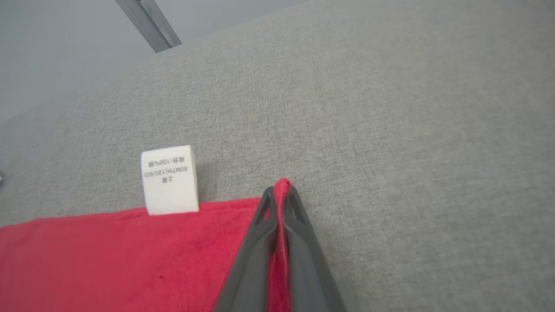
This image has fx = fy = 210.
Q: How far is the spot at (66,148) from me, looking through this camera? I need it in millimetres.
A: The depth is 173 millimetres.
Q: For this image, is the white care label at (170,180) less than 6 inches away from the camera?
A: Yep.
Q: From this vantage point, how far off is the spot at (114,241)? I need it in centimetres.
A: 10.5 centimetres.
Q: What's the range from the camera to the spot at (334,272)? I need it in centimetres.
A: It's roughly 8.0 centimetres from the lens.
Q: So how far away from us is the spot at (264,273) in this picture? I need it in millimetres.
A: 61 millimetres.
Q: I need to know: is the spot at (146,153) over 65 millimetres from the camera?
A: Yep.
